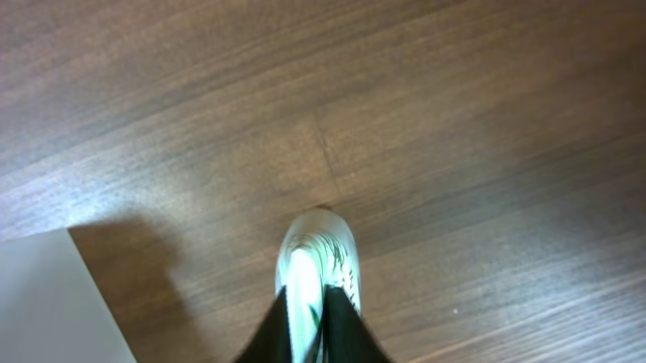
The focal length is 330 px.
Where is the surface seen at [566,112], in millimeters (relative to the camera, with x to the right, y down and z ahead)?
(200, -55, 263)

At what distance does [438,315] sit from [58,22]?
398 millimetres

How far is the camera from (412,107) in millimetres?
265

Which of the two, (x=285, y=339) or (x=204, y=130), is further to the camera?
(x=204, y=130)

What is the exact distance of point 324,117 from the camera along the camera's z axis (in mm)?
267

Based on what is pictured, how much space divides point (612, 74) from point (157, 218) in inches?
15.29

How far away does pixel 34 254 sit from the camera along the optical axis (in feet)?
0.780

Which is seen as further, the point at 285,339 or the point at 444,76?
the point at 444,76

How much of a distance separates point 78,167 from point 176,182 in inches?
3.32

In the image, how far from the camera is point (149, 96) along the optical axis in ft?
0.882

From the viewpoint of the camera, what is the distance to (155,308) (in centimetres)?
27.5

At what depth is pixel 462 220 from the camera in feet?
0.877

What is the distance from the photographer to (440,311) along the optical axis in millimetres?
271

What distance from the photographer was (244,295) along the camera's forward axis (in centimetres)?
27.3

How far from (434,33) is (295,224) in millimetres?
191

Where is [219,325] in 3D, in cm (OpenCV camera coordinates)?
(-8.5, 12.2, 27.5)

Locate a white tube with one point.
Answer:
(315, 259)
